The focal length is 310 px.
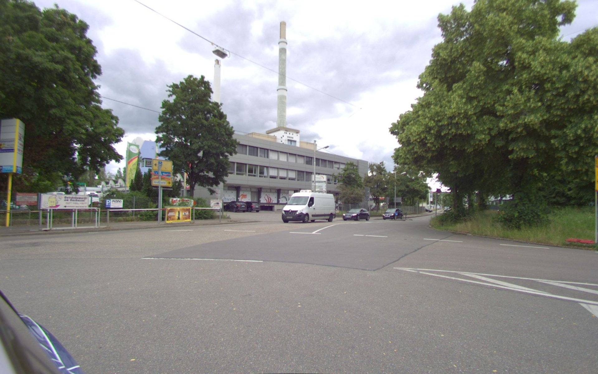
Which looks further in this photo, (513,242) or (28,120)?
(28,120)

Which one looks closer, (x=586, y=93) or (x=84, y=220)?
(x=586, y=93)

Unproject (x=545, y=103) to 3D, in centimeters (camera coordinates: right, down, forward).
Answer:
(1168, -370, 1445)

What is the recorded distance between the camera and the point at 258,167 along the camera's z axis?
180 ft

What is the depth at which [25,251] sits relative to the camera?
329 inches

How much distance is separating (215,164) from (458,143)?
17081 mm

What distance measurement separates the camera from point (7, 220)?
15.0 metres

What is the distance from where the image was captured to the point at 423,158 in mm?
18605

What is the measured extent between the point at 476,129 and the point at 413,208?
61.9 metres

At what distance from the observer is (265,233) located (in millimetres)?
14223

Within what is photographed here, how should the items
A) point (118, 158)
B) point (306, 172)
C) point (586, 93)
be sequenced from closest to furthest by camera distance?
point (586, 93) → point (118, 158) → point (306, 172)

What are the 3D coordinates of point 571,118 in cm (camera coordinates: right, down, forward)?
(1172, -278, 1317)

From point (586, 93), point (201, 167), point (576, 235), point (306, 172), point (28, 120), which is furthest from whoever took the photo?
point (306, 172)

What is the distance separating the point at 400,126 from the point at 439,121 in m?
9.70

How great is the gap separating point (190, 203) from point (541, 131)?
21299 millimetres

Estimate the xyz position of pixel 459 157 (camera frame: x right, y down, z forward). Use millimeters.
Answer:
(10272, -1741, 19333)

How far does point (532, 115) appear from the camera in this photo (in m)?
12.6

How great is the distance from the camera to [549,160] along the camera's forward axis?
15.2 m

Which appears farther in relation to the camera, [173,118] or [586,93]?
[173,118]

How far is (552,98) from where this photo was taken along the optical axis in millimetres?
13205

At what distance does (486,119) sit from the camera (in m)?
15.1

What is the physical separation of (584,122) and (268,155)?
47372mm

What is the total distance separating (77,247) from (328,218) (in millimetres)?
19827
